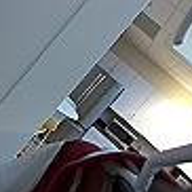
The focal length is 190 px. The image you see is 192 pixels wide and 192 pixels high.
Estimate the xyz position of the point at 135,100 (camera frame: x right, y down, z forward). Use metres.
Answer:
(0.880, 0.095, 4.193)

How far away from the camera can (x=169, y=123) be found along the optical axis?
13.306ft

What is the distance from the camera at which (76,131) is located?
12.720 ft

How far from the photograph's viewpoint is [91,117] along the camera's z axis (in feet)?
12.883

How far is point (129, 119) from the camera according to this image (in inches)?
162.15

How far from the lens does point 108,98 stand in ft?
13.094

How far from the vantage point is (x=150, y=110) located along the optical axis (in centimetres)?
413.0

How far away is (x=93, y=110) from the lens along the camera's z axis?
12.955 ft

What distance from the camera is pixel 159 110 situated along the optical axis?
4120mm

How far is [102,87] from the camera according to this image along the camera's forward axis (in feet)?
13.247
